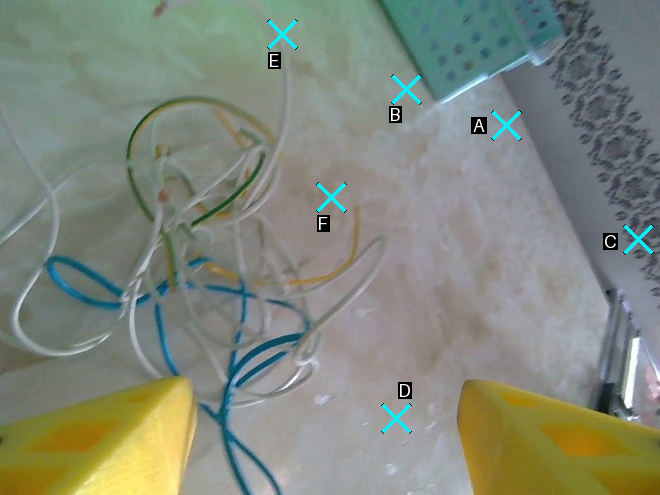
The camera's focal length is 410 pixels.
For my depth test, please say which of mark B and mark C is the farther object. mark C
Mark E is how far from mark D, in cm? 23
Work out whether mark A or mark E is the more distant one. mark A
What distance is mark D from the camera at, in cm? 21
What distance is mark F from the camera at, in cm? 23
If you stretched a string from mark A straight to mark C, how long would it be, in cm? 27
